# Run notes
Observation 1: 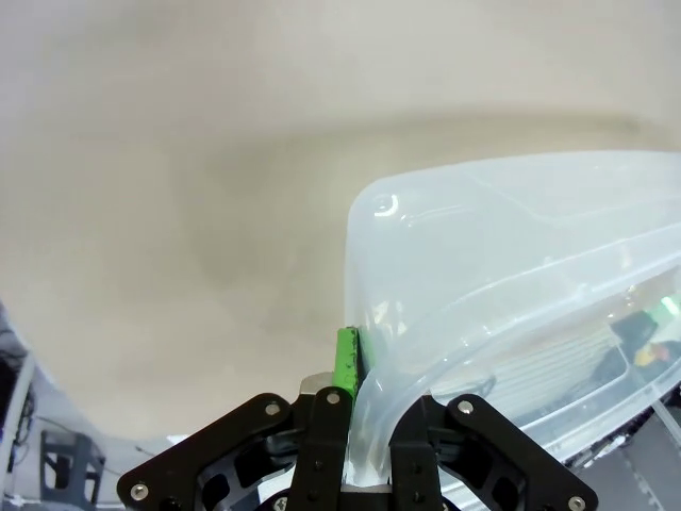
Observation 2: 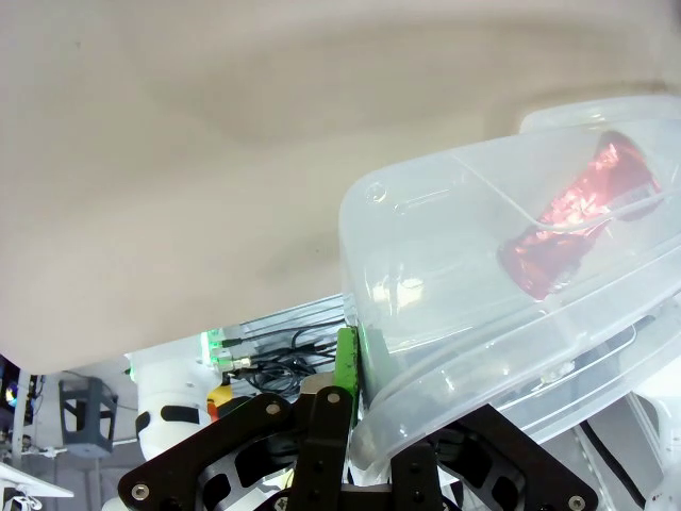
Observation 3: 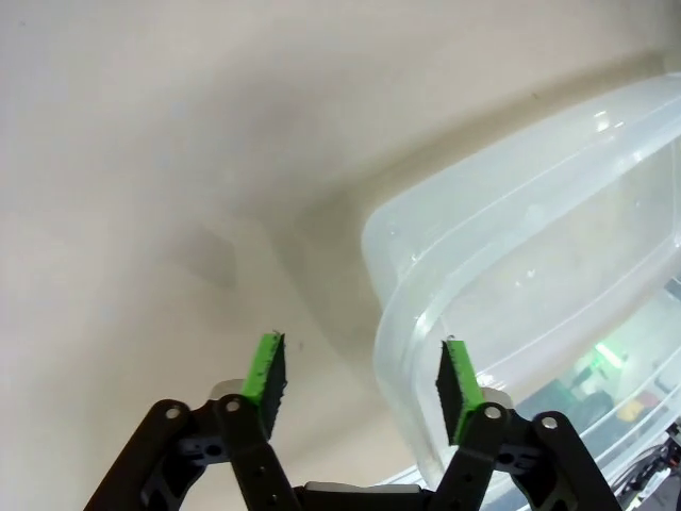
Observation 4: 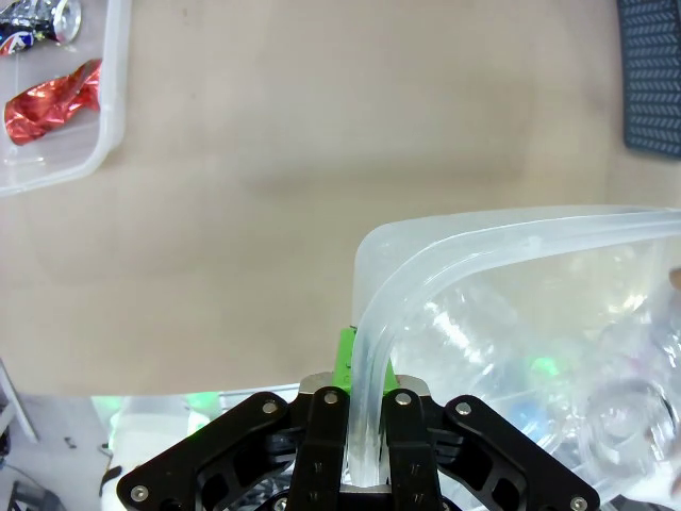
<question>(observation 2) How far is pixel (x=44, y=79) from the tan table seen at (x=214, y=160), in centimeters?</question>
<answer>Approximately 14.7 centimeters</answer>
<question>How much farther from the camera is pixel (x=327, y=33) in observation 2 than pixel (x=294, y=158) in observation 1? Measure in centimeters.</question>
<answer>4.8 centimeters</answer>
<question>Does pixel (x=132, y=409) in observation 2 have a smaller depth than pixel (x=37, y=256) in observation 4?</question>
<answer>No</answer>
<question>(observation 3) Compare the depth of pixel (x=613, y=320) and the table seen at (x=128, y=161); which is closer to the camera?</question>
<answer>The table seen at (x=128, y=161)</answer>
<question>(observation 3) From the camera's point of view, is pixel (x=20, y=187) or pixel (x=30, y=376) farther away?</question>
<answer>Pixel (x=30, y=376)</answer>
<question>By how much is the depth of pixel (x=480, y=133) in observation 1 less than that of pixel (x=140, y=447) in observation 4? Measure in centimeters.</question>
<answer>26.5 centimeters</answer>
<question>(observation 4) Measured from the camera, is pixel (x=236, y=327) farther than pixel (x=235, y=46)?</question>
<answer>Yes</answer>
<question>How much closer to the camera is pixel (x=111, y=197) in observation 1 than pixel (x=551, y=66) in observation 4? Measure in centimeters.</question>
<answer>23.0 centimeters</answer>
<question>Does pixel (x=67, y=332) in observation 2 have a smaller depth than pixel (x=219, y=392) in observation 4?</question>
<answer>Yes</answer>
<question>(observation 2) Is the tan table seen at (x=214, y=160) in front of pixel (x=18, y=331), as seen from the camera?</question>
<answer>Yes</answer>
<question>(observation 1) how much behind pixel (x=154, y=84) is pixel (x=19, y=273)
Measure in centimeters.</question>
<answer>Approximately 3.0 centimeters</answer>
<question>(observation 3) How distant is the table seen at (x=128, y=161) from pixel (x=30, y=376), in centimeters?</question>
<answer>Approximately 14.6 centimeters</answer>
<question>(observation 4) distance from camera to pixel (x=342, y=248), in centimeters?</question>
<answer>Approximately 41.6 centimeters</answer>
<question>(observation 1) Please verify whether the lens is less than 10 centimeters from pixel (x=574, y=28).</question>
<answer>No</answer>
